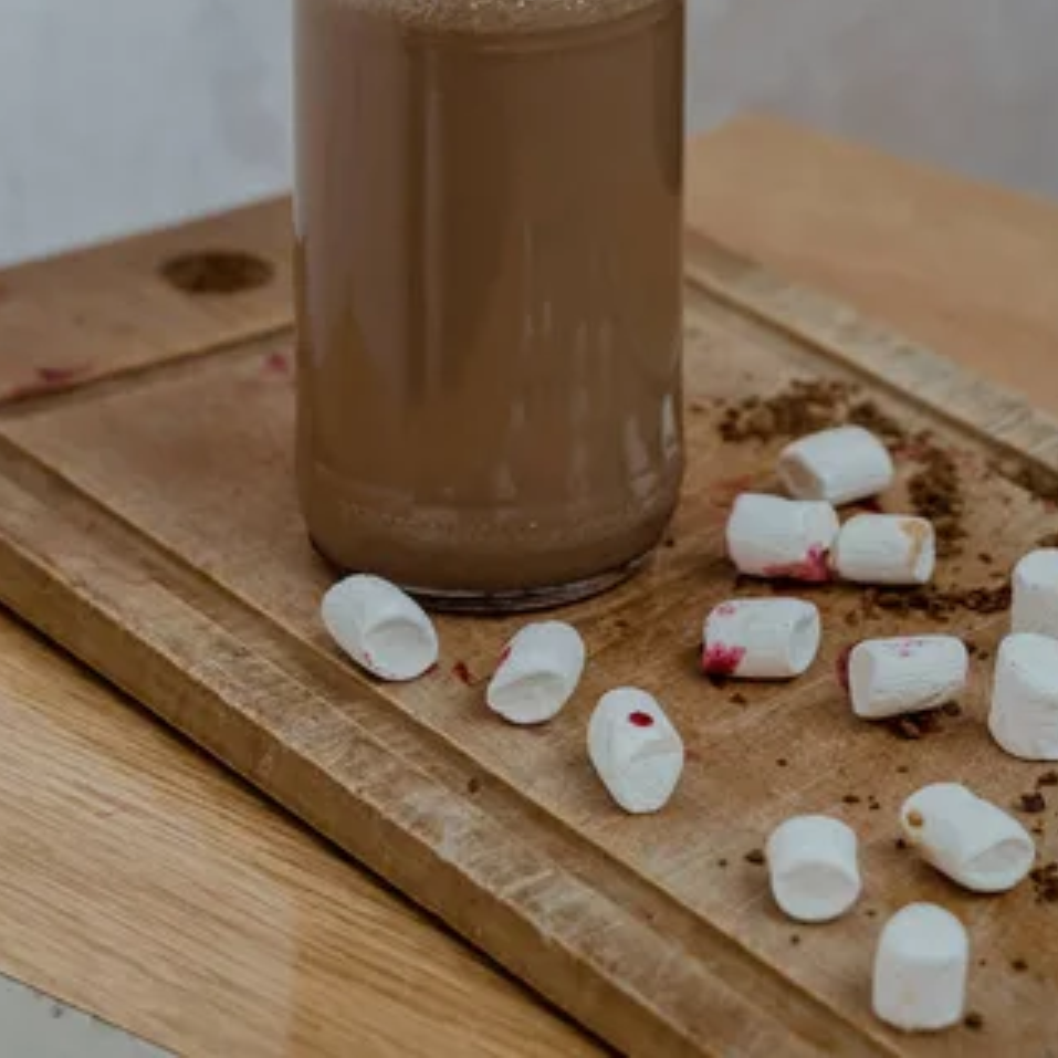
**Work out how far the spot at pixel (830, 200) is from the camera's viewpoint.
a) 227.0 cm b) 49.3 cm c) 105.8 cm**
c

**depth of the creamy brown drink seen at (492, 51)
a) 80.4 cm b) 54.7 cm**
a

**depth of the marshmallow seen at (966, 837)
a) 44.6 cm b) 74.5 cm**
b

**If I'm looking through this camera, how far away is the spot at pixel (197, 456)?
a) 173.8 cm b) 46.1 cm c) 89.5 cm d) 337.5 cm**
c

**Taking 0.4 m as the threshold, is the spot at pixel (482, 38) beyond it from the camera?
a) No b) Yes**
b

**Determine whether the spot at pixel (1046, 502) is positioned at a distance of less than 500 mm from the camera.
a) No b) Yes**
a

